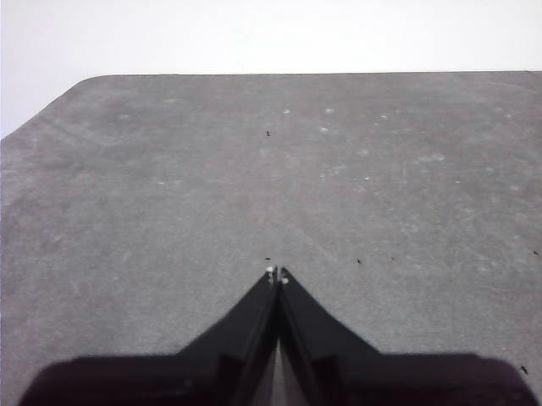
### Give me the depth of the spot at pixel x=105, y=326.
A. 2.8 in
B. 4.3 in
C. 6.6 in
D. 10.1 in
D

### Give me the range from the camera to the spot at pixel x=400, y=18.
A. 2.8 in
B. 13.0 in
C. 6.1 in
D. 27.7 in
D

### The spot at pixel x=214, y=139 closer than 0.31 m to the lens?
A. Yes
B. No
B

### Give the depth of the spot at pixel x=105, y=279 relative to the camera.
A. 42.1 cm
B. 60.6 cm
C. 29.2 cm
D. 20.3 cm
C

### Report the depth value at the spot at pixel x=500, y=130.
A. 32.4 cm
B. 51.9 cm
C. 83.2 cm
B

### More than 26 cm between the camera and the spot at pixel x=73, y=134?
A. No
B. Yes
B

